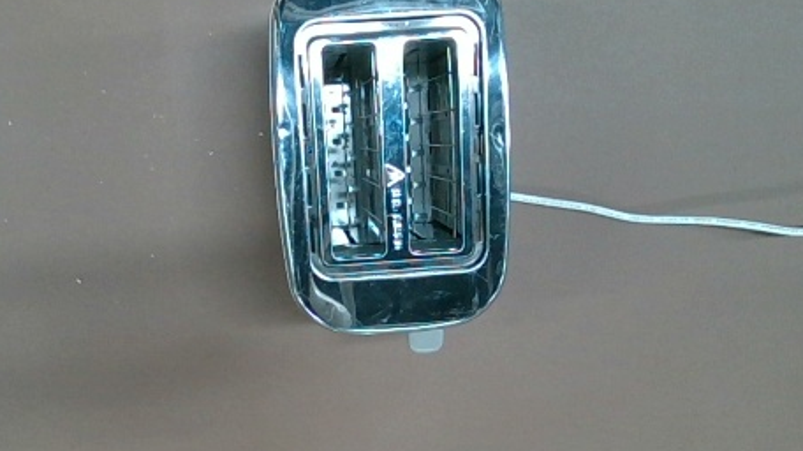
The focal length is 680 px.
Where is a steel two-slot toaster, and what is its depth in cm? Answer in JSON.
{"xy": [390, 134], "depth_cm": 44.3}
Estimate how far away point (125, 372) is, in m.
0.657
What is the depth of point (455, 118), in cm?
45.6
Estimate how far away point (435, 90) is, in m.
0.504
